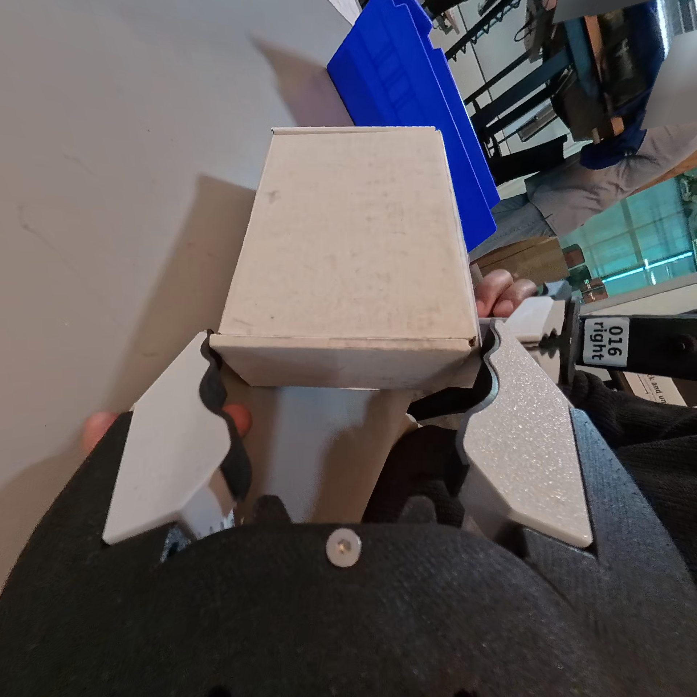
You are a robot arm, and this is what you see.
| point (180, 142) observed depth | 17 centimeters |
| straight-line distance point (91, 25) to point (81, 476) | 22 centimeters |
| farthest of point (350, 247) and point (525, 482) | point (350, 247) |
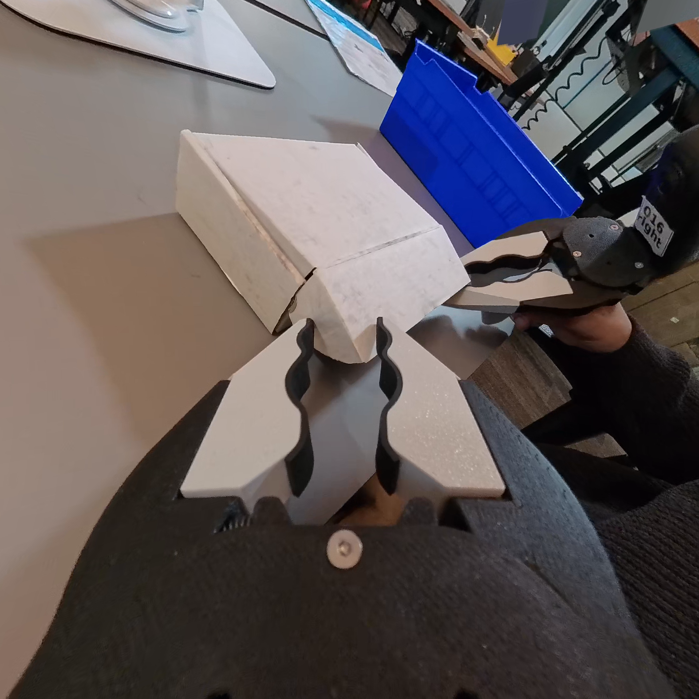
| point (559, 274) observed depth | 24 centimeters |
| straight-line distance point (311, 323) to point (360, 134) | 40 centimeters |
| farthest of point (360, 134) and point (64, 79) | point (360, 134) |
